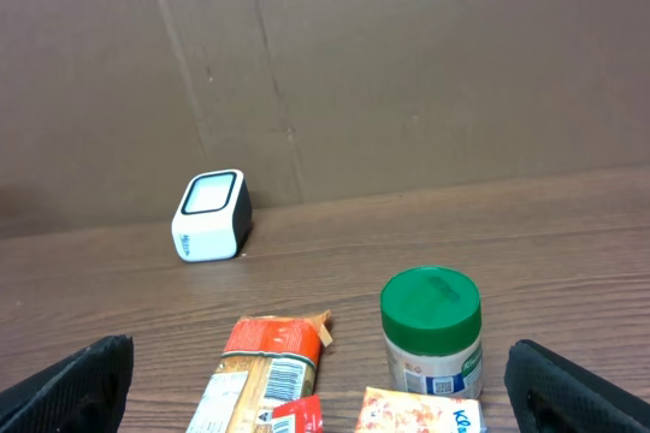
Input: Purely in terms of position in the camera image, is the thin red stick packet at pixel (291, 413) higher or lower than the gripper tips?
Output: lower
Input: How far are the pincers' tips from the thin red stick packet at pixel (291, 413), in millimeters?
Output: 190
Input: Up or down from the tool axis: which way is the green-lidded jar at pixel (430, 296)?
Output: down
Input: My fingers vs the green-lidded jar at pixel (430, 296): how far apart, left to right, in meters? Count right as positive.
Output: 0.072
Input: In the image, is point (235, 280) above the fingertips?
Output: yes
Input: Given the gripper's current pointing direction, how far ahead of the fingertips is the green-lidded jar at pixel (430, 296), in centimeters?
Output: 14.3
